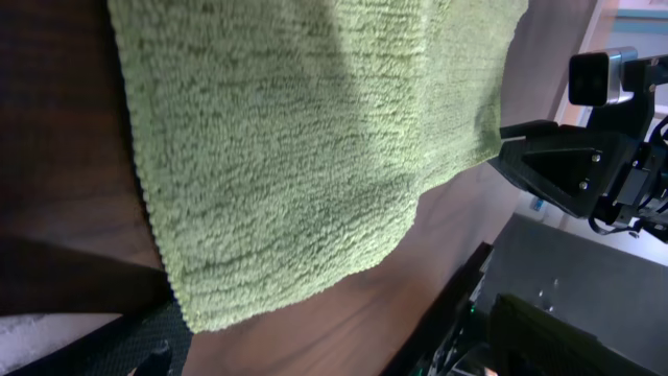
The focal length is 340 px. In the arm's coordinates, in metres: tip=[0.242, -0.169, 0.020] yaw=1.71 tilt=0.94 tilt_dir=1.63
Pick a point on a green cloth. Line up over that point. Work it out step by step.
Green cloth: at (314, 103)
Spot straight below the gripper: (283, 278)
Gap right in the picture ~ 0.027 m
Gap up in the picture ~ 0.047 m
Picture right, in the arm's axes = (cos(yaw), sin(yaw)) = (cos(1.71), sin(1.71)) = (-0.139, 0.990)
Picture up, in the arm's axes = (-sin(yaw), cos(yaw)) = (-0.990, -0.139)
Move = gap right * picture right + gap up * picture up = 0.027 * (-0.139, 0.990) + 0.047 * (-0.990, -0.139) = (-0.050, 0.020) m
Goal = tip + move = (0.242, -0.169) + (-0.050, 0.020) = (0.192, -0.149) m
Length of the move = sqrt((-0.050)**2 + 0.020**2) = 0.054 m
Lined up before the move (within 0.02 m)? 0.054 >= 0.02, so no
